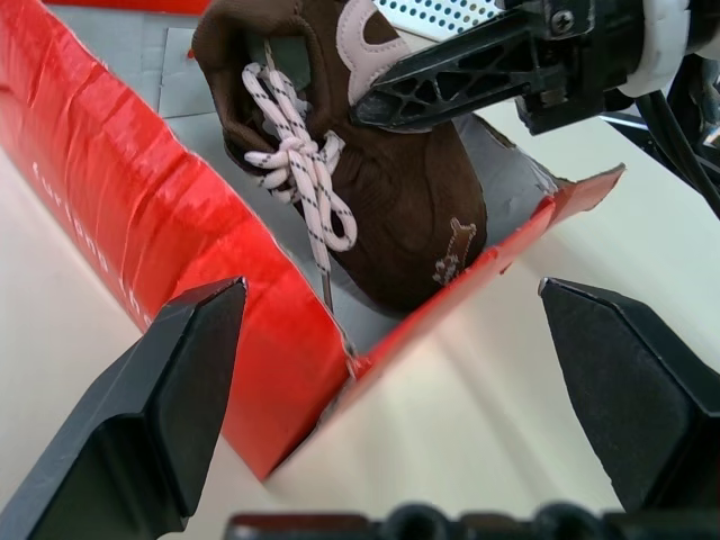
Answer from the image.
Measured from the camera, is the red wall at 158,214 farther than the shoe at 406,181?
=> No.
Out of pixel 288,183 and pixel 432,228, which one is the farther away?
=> Pixel 432,228.
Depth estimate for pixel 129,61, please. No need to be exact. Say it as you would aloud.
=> Twenty-two centimetres.
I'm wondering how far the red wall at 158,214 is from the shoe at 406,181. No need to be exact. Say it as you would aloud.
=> Eleven centimetres.
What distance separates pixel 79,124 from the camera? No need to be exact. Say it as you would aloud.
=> Thirteen centimetres.
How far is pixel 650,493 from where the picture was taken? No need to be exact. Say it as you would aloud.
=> Seven centimetres.
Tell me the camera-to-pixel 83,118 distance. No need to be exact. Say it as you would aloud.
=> Thirteen centimetres.
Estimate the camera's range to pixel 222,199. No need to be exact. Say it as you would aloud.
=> Eleven centimetres.
